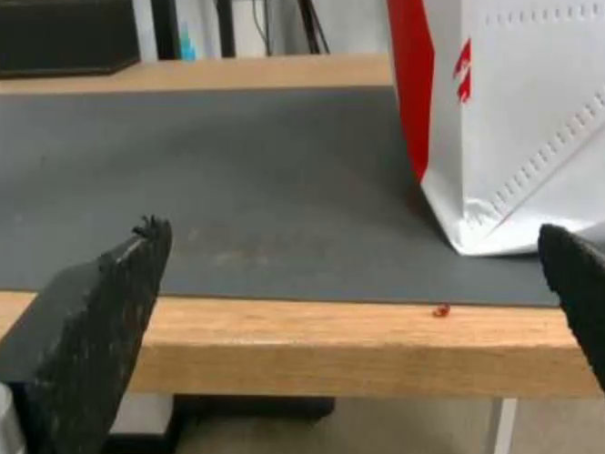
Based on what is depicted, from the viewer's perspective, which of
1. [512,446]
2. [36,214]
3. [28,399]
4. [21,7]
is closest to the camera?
[28,399]

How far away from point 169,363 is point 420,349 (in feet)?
0.413

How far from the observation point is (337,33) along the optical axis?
296.5 centimetres

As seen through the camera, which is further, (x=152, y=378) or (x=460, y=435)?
(x=460, y=435)

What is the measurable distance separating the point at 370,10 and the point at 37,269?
2.880 meters

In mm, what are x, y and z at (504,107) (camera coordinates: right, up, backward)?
(102, 45, -220)

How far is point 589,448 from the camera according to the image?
1097mm

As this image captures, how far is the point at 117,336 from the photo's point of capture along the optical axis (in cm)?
9.8

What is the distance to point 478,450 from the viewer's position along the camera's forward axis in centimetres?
111.9

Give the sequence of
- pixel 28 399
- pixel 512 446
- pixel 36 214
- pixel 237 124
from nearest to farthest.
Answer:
pixel 28 399 → pixel 36 214 → pixel 237 124 → pixel 512 446

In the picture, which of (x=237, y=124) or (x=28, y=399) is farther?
(x=237, y=124)

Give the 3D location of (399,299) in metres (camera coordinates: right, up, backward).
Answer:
(0.050, -0.028, -0.227)

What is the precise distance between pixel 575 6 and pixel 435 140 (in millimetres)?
80

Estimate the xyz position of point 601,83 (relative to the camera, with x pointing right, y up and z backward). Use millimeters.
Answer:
(144, 52, -206)

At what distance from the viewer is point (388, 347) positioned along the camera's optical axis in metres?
0.210

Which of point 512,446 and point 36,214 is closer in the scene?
point 36,214

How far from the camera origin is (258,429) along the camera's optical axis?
4.014 ft

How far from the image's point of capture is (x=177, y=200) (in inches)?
13.28

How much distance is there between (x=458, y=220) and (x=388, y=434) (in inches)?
40.84

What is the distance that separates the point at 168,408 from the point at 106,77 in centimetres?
71.7

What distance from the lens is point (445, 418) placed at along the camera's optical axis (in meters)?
1.200

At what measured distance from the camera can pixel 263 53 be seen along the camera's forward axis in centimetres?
194.3

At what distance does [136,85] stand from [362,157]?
1.418 feet
